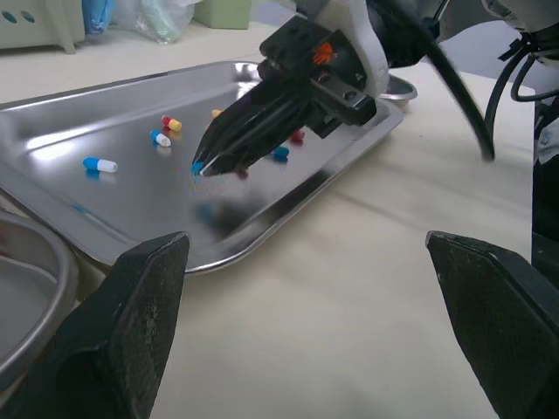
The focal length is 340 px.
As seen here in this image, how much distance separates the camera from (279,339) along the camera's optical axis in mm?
137

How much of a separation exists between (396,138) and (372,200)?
0.401 ft

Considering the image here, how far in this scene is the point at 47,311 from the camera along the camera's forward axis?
0.110m

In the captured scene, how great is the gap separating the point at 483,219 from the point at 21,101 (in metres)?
0.324

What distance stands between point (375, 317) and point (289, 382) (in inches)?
1.97

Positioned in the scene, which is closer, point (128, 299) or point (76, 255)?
point (128, 299)

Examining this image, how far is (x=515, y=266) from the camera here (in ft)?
0.232

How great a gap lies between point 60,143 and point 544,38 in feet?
1.090

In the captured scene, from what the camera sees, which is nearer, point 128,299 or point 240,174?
point 128,299

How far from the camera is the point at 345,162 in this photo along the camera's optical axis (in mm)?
227

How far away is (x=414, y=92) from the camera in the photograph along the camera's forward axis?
1.286ft

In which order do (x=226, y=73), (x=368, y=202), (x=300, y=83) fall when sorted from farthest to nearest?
(x=226, y=73) → (x=368, y=202) → (x=300, y=83)

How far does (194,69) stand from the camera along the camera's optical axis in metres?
0.354

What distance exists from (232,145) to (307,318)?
0.096 metres

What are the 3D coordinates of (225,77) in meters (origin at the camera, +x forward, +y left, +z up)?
(0.387, 0.064, 0.148)

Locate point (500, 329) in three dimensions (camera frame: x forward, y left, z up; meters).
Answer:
(0.070, -0.045, -0.025)

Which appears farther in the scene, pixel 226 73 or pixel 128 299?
pixel 226 73

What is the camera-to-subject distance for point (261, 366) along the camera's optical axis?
0.416 ft

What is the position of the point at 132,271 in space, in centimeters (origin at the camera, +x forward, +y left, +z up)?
(7.0, 3.1, -1.3)

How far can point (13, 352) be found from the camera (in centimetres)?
9.9

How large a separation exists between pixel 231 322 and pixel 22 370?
6.9 cm

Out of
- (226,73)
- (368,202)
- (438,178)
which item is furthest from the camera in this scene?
(226,73)

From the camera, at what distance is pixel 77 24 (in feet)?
1.424
